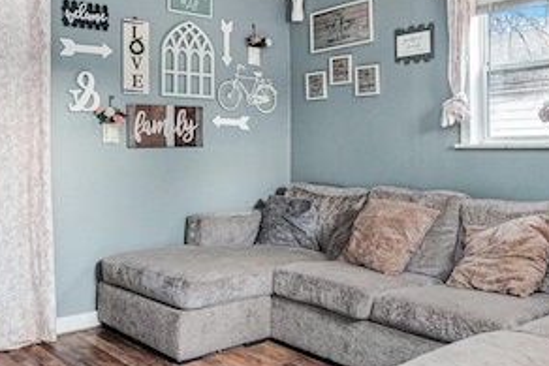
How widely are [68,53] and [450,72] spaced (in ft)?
8.07

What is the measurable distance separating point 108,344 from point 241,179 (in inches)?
66.9

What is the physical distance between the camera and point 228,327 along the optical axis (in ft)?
11.2

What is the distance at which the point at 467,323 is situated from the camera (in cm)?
259

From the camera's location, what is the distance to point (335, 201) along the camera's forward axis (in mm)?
4240

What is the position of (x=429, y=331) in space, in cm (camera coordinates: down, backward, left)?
(69, -273, -72)

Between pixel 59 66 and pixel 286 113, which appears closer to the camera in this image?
pixel 59 66

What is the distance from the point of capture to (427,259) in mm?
3448

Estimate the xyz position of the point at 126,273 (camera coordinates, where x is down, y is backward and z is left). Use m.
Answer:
(0.56, -3.68, 0.92)

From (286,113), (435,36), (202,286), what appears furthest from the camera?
(286,113)

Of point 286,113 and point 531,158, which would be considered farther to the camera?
point 286,113

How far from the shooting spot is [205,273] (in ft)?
11.1

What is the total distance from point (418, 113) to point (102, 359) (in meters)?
2.57

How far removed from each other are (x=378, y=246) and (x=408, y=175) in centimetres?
83

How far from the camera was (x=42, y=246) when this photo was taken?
11.8 feet

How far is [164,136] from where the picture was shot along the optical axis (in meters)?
4.25

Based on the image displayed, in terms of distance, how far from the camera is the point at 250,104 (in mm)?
4767

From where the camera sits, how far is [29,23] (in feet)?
11.6

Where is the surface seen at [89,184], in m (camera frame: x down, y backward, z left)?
(0.01, -3.93, 1.24)

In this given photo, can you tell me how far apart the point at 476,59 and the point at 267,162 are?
1.89 metres

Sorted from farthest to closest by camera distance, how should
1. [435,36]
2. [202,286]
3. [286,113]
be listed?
1. [286,113]
2. [435,36]
3. [202,286]

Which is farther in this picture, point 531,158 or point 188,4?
point 188,4

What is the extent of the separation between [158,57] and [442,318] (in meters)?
2.69
